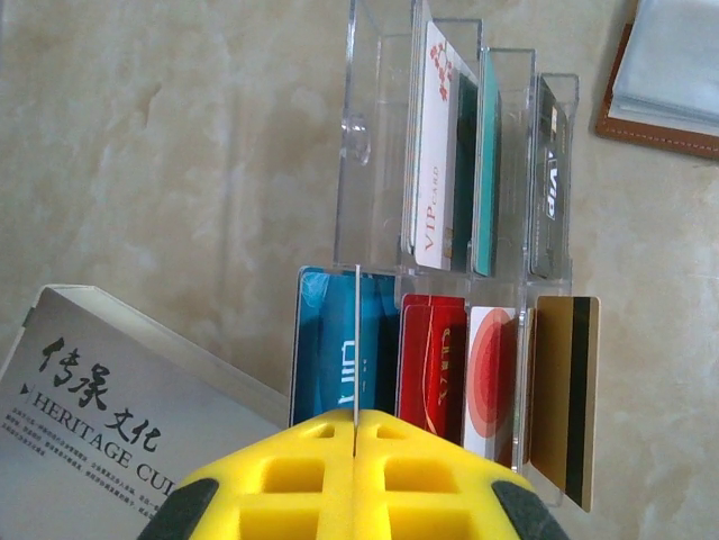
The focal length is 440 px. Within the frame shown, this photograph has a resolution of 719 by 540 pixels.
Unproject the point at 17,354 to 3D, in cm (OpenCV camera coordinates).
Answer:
(-18.0, 4.4, 23.5)

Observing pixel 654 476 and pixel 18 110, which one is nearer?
pixel 654 476

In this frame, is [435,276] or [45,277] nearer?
[435,276]

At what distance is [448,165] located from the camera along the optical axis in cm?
16.7

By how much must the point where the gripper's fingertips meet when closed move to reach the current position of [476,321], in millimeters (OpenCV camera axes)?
(47, -16, 76)

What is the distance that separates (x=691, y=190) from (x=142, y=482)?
0.31 metres

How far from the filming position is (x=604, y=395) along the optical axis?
0.22 metres

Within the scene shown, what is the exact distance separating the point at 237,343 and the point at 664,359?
0.23m

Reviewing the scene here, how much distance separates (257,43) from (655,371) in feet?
0.94

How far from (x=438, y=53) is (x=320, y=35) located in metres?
0.13

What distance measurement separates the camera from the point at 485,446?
17.9 centimetres

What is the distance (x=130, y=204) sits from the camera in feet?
0.90

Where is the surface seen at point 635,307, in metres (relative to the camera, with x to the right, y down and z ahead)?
(0.144, 0.017, 0.222)

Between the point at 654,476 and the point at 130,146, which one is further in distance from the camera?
the point at 130,146

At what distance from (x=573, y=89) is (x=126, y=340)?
266mm

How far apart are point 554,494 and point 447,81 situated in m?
0.20

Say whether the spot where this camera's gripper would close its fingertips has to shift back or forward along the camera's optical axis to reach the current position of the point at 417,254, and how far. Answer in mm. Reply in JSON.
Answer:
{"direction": "forward", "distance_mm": 54}

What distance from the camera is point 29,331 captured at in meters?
0.23

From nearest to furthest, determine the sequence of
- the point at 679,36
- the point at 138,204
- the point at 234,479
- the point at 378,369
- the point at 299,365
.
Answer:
the point at 234,479, the point at 299,365, the point at 378,369, the point at 679,36, the point at 138,204

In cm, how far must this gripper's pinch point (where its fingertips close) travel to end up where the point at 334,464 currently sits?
2.6

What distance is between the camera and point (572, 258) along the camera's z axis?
0.23 m

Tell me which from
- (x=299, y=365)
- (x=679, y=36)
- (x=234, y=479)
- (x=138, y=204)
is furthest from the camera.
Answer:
(x=138, y=204)

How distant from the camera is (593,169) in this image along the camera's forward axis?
0.23m

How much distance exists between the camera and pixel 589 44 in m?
0.23

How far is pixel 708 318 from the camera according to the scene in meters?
0.22

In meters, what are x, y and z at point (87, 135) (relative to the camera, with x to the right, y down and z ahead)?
(-0.171, -0.089, 0.282)

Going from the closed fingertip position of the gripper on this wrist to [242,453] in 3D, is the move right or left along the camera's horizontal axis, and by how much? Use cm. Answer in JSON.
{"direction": "left", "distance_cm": 1.9}
